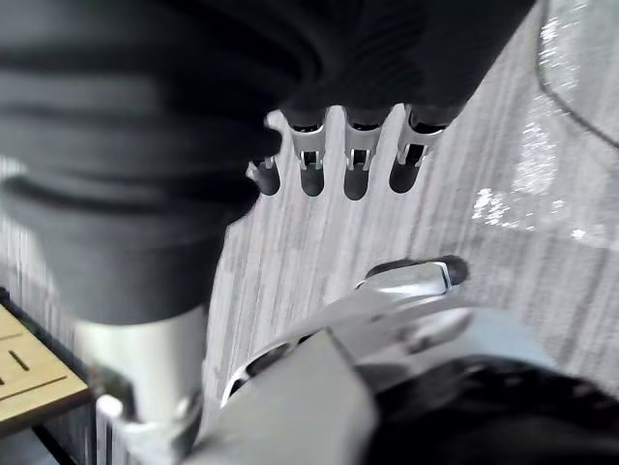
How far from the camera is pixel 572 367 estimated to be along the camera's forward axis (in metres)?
0.454

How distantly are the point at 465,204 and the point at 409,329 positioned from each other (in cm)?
42.9

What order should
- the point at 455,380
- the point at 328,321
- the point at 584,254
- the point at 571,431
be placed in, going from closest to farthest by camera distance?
the point at 571,431
the point at 455,380
the point at 328,321
the point at 584,254

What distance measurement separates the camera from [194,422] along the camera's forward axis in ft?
0.243

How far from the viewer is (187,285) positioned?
0.059 meters

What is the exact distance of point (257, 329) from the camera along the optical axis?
0.773 meters

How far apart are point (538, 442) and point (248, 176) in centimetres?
12.7

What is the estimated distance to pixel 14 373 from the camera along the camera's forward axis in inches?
44.43

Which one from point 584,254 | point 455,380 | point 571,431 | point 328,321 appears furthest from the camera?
point 584,254

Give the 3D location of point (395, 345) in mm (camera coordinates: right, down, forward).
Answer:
(51, 55, 159)

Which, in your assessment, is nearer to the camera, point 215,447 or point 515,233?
point 215,447

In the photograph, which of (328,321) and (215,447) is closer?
(215,447)

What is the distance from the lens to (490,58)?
0.213 ft

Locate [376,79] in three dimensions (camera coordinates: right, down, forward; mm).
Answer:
(17, -37, 67)

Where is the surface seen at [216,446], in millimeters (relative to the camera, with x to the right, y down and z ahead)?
(-31, 73, 106)

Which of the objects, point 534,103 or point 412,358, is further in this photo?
point 534,103

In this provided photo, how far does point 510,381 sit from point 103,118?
163mm

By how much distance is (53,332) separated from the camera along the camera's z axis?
1.299m

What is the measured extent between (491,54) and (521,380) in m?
0.129

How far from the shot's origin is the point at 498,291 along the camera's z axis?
0.499m

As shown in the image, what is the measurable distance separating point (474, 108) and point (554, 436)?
552mm

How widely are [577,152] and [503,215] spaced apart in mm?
134

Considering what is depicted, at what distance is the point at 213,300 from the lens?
859 millimetres
